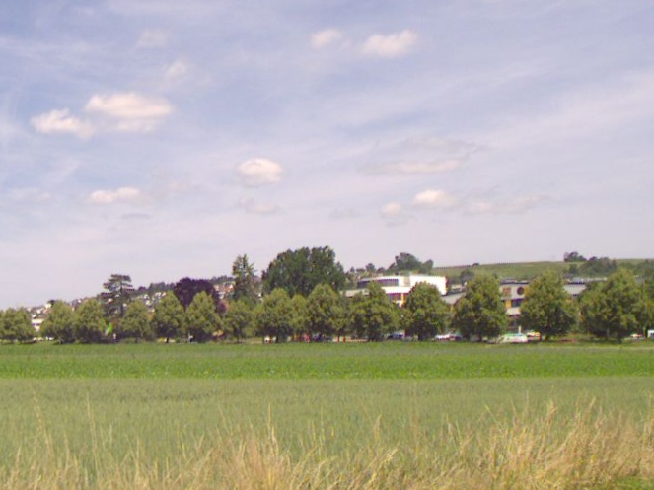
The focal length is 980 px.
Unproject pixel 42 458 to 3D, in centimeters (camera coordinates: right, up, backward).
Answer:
(-298, -217, -987)

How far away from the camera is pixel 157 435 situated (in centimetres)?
1237

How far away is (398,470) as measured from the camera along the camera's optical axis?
398 inches

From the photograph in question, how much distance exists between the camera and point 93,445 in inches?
451

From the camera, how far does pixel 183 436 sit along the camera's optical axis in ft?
41.8

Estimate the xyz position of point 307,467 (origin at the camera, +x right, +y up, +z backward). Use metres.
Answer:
(-0.20, -1.98, -9.08)

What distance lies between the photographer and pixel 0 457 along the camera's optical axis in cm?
989

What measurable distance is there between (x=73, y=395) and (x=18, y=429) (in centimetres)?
820

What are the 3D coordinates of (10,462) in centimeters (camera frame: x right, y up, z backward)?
(-326, -217, -964)

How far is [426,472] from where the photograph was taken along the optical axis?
10316mm

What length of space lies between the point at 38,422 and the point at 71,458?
5.37m

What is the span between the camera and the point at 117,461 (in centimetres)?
992

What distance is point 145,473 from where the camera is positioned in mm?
9436

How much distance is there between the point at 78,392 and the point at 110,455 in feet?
37.6

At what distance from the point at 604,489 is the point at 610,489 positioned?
59 mm

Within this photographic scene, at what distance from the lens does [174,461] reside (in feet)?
32.9
